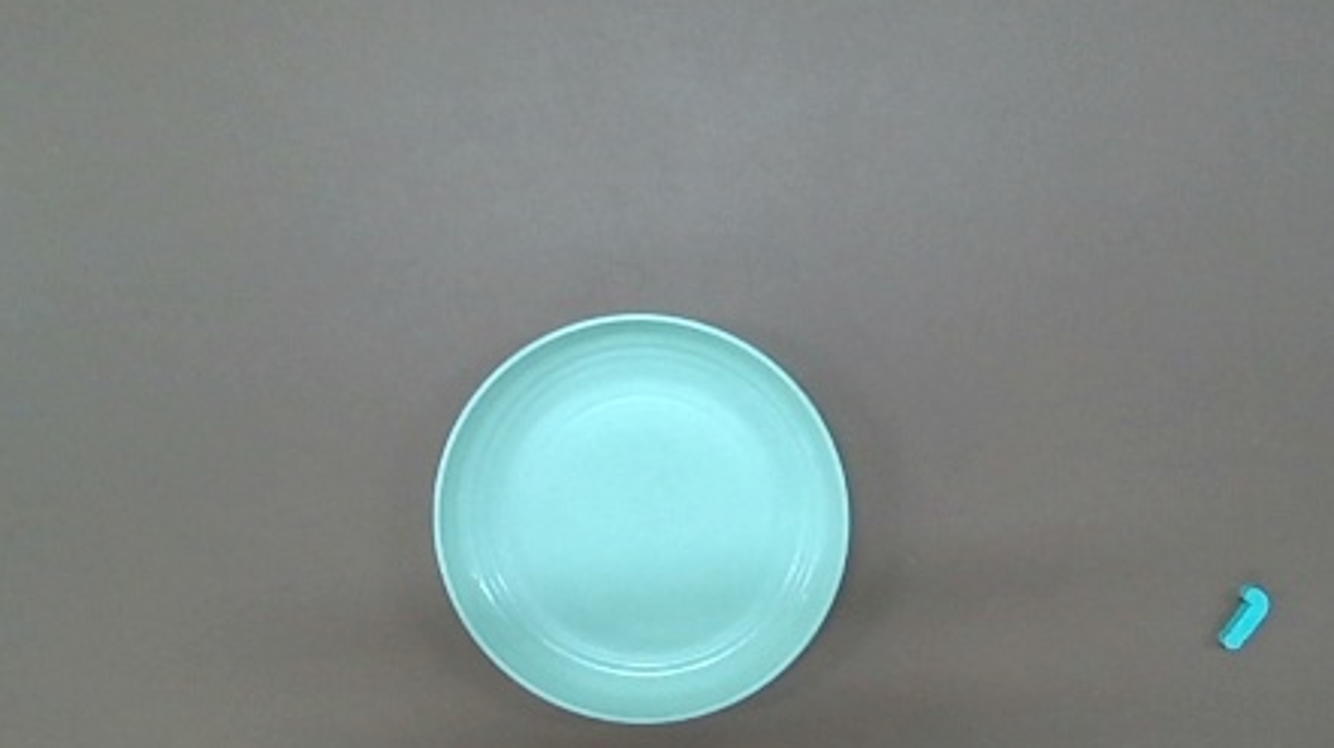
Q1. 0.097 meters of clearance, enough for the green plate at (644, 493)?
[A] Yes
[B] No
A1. B

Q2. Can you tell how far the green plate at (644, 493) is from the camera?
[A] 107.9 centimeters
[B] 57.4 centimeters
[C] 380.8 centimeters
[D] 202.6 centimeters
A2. B

